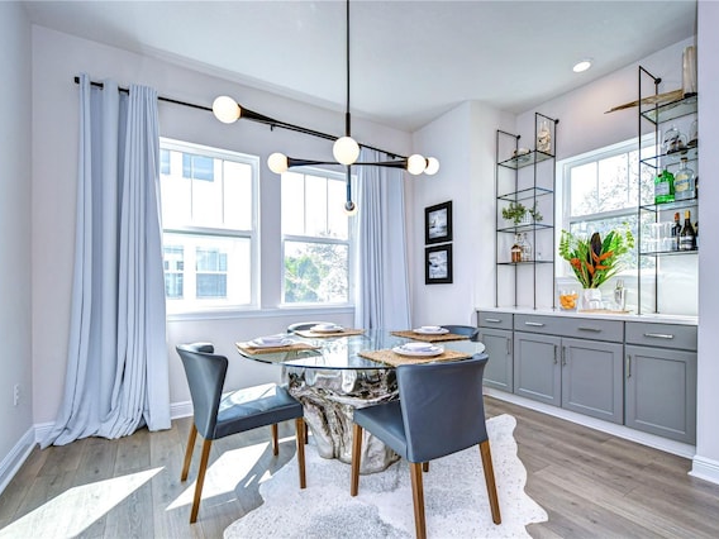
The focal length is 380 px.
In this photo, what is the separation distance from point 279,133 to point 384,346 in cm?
247

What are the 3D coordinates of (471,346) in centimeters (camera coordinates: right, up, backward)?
(67, -46, -222)

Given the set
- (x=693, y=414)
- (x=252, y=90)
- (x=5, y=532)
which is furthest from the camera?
(x=252, y=90)

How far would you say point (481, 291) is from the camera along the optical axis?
377 centimetres

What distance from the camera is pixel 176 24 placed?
8.86ft

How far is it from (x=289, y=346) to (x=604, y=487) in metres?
1.88

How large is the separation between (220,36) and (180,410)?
2.95 metres

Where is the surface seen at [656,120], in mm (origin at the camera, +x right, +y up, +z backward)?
(2306, 1153, -2853)

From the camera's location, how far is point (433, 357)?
187 cm

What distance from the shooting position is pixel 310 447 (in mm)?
2542

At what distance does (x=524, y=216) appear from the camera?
3775 millimetres

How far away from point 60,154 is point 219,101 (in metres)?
1.74

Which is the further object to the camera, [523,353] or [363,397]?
[523,353]

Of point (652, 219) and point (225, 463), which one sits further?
point (652, 219)

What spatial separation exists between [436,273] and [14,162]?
3.55m

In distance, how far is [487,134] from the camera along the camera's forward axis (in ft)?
12.6

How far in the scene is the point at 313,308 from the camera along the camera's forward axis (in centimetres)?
385

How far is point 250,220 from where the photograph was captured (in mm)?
3615

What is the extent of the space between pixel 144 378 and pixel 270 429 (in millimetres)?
1023

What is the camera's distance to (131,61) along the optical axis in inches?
119

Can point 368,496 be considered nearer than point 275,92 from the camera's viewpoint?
Yes

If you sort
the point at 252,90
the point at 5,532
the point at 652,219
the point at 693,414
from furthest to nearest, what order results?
the point at 252,90 > the point at 652,219 > the point at 693,414 > the point at 5,532

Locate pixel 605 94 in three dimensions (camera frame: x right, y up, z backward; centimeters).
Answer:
(215, 153, -322)
